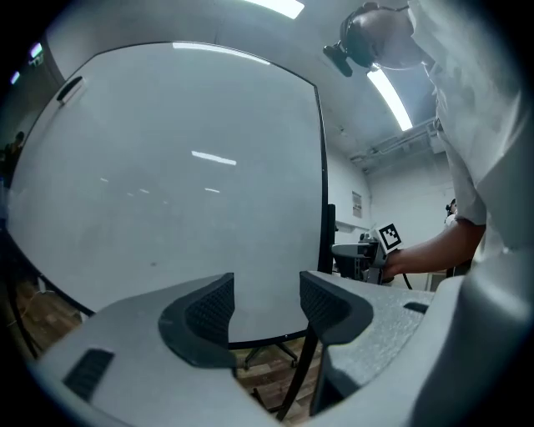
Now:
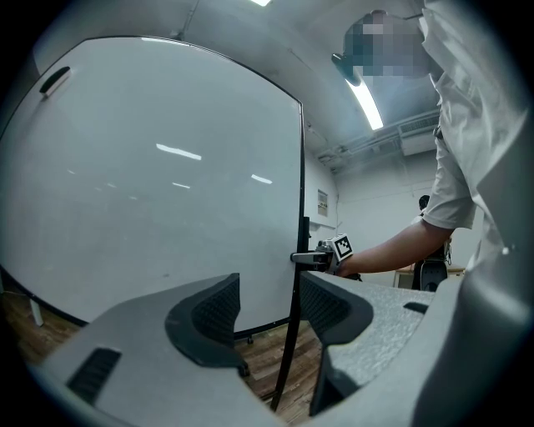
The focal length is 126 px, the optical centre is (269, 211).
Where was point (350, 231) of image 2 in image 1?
hidden
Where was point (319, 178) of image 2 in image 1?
[352, 180]
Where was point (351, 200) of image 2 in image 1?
[384, 201]
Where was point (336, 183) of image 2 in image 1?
[369, 184]
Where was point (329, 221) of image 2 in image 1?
[363, 223]
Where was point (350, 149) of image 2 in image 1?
[382, 150]
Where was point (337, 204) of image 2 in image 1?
[371, 206]
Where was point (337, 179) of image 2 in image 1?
[370, 180]
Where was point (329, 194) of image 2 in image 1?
[362, 196]
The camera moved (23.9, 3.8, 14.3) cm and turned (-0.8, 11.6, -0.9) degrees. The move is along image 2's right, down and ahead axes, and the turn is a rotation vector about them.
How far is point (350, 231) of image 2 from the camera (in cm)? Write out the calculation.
Same point in image 1: hidden, so can't triangulate
Depth: about 293.2 cm
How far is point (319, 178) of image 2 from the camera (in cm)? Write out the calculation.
Same point in image 1: (352, 180)
Lens distortion: too large to triangulate
Depth: about 292.9 cm
